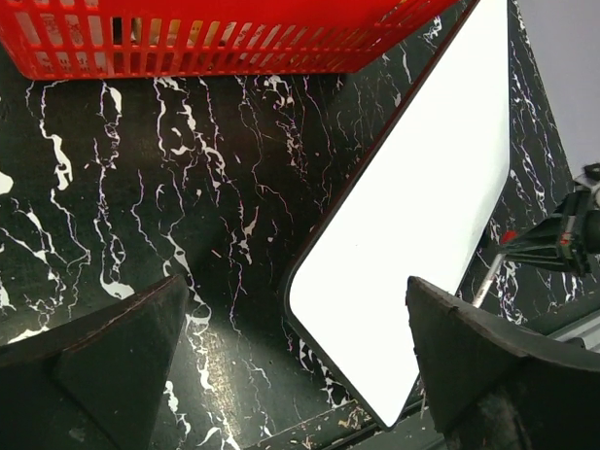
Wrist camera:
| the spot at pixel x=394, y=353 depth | 14.4 inches |
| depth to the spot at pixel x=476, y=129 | 15.9 inches |
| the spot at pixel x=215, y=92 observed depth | 16.7 inches |
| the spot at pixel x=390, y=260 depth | 12.4 inches |
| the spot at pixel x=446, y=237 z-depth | 16.5 inches |
